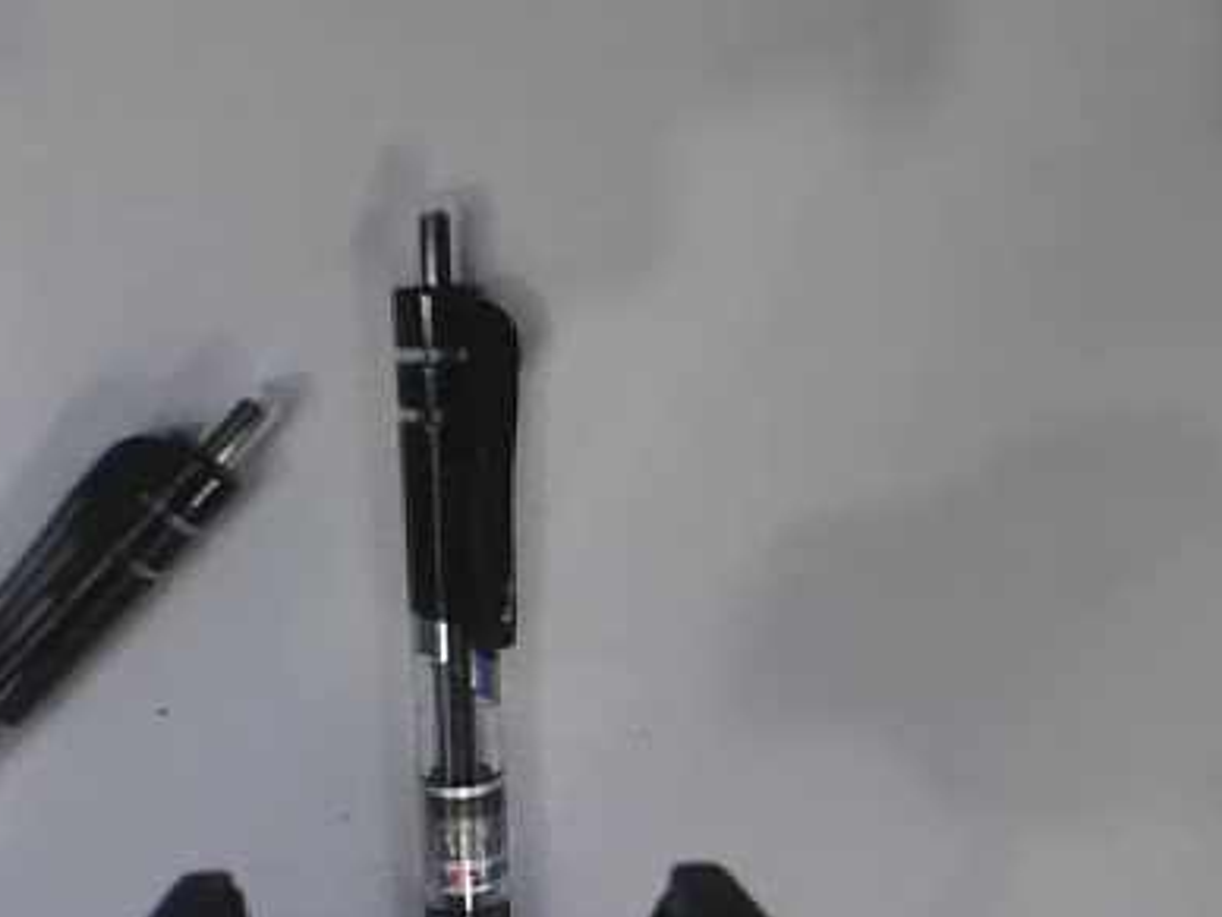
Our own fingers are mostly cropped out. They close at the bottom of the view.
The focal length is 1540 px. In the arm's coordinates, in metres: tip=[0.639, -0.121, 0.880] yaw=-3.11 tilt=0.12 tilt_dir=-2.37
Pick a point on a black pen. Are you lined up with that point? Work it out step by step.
Black pen: pixel (455, 335)
Going straight down, the gripper lands at: (366, 551)
Error right in the image ≈ 0.011 m
Error up in the image ≈ 0.030 m
Image right, in the arm's axes = (cos(yaw), sin(yaw)) = (cos(-3.11), sin(-3.11)) = (-1.000, -0.032)
Image up, in the arm's axes = (-sin(yaw), cos(yaw)) = (0.032, -1.000)
Move = error right * image right + error up * image up = 0.011 * (-1.000, -0.032) + 0.030 * (0.032, -1.000) = (-0.010, -0.030) m
Goal = tip + move = (0.639, -0.121) + (-0.010, -0.030) = (0.629, -0.151) m
Distance to move = sqrt((-0.010)^2 + (-0.030)^2) = 0.032 m
Lined up (within 0.02 m)? 0.032 >= 0.02, so no
